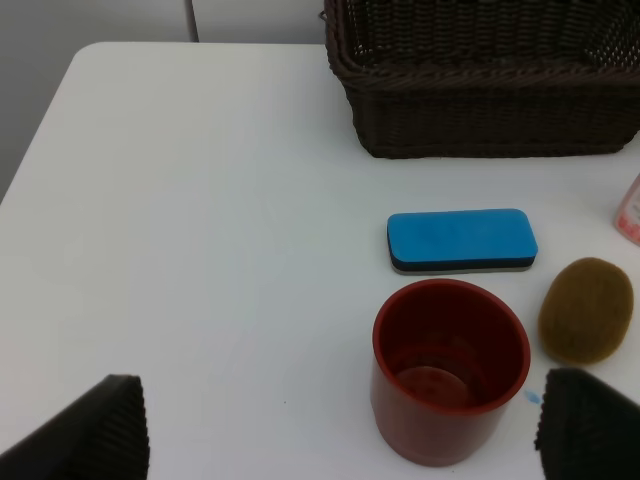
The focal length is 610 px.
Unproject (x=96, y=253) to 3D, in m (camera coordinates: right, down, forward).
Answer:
(-0.178, 0.013, 0.489)

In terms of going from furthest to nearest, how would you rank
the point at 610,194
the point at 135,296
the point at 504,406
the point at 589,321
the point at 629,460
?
the point at 610,194
the point at 135,296
the point at 589,321
the point at 504,406
the point at 629,460

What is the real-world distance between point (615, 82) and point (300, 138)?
0.894ft

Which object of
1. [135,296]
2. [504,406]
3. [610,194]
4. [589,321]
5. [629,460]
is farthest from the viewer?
[610,194]

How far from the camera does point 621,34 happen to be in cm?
61.6

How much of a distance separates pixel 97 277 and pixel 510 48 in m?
0.483

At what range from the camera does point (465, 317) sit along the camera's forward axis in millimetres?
382

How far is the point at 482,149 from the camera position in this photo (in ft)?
1.836

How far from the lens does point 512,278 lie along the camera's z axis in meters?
0.479

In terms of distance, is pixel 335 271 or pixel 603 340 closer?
pixel 603 340

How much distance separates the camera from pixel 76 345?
434mm

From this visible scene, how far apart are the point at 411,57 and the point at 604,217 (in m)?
0.267

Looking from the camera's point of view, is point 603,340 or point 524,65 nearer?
point 603,340

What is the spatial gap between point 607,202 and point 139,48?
510 millimetres

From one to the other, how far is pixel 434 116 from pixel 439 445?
0.280m

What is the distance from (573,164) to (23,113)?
70.6 centimetres

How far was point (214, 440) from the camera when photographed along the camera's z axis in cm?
39.1

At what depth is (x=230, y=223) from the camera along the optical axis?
0.512 m

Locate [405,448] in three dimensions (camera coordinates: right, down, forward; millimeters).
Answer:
(52, 128, 370)

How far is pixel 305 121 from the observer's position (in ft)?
1.983

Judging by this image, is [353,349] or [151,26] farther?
[151,26]

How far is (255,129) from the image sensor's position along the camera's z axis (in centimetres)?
59.5

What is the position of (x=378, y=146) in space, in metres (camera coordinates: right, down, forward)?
(0.054, -0.082, 0.553)
